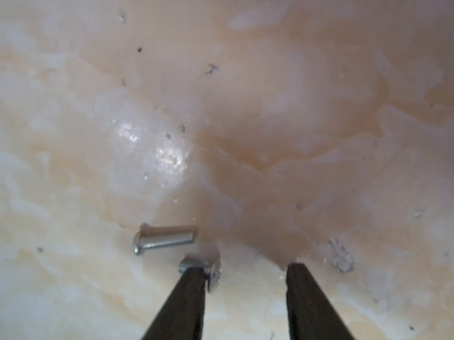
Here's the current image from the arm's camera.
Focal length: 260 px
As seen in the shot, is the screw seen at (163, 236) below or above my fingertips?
above
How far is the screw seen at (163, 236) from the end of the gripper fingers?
0.035 metres
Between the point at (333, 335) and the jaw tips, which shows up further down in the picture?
the point at (333, 335)
